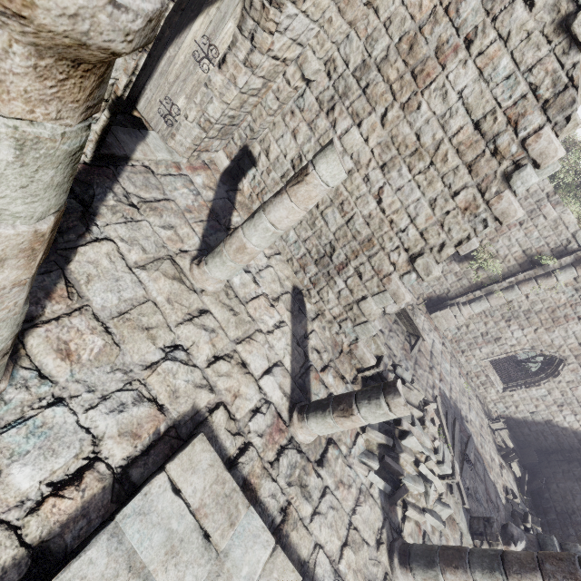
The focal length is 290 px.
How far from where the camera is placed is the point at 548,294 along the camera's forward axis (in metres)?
13.3

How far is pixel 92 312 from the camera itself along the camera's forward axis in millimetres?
3996

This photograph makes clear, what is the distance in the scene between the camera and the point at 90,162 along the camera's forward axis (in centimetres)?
504

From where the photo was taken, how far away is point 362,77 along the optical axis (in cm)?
577

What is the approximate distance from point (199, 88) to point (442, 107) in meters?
4.60

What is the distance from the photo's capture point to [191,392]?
443 cm

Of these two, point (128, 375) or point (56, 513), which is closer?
point (56, 513)

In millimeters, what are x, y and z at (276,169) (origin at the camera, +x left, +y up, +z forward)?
(345, 2976, 7133)

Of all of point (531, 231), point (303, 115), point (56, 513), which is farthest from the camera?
point (531, 231)

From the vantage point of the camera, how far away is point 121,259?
4.63m

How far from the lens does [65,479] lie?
10.1 feet

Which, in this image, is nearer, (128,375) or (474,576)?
(128,375)

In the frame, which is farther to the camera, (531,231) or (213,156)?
(531,231)

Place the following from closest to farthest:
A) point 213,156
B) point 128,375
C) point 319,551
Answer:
point 128,375 < point 319,551 < point 213,156

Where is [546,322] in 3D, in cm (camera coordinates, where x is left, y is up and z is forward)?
(-1204, -151, 1364)

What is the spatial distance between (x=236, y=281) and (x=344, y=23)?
528 centimetres

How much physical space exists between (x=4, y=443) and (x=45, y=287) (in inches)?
71.5

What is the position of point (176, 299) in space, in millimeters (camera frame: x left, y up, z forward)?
(1953, -148, 4980)

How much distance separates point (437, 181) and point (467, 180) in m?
0.52

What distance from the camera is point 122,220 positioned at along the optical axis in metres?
4.96

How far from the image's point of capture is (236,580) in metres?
3.46

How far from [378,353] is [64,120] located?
812 cm

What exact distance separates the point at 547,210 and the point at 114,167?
15.8 meters
